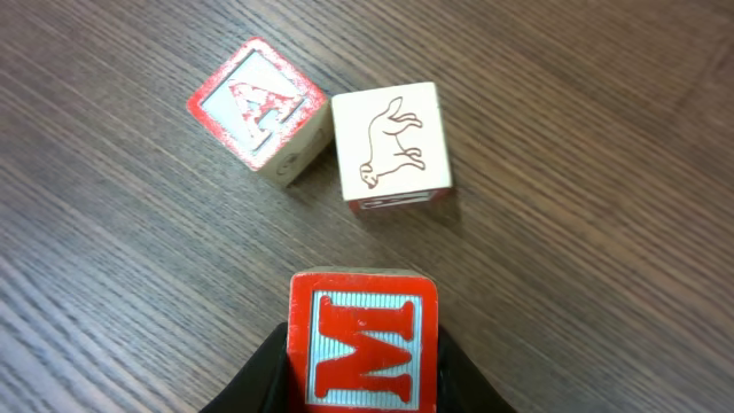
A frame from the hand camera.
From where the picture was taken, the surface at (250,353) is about 13 cm away.
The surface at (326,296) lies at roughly 8 cm from the camera.
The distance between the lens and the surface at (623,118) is 13 cm.
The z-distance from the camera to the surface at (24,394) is 13 cm.
